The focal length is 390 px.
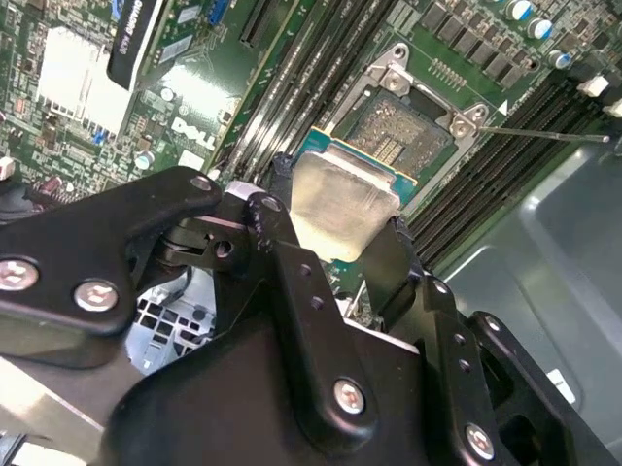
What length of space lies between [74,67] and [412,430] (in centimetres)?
22.3

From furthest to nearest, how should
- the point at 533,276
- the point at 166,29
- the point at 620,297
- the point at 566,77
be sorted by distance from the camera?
the point at 533,276
the point at 566,77
the point at 620,297
the point at 166,29

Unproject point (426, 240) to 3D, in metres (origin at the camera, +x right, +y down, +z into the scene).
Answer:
(0.078, 0.006, 0.258)

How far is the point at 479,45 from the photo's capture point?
18.9 cm

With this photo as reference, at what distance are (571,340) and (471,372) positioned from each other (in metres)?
0.127

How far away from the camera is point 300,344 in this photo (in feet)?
0.219

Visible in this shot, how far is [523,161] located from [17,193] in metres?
0.318

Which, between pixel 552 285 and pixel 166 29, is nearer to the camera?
pixel 166 29

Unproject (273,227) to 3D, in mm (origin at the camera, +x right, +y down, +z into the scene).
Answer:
(-9, -1, 102)

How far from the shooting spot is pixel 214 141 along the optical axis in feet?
0.740

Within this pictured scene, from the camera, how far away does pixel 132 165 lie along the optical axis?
9.30 inches

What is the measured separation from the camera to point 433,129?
0.214m

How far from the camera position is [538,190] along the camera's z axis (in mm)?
234

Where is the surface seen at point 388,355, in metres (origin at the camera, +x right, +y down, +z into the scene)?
(0.018, 0.028, 0.086)

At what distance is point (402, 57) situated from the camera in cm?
19.5

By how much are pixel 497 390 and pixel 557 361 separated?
103 millimetres

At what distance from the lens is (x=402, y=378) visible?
0.082 metres

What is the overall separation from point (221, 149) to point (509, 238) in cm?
18.0

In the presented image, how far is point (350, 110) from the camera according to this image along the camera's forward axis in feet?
0.689

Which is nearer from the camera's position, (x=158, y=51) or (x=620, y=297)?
(x=158, y=51)

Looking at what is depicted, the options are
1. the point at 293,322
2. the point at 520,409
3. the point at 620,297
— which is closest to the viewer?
the point at 293,322

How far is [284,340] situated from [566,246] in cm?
19.3

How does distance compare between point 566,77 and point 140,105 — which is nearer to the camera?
point 566,77
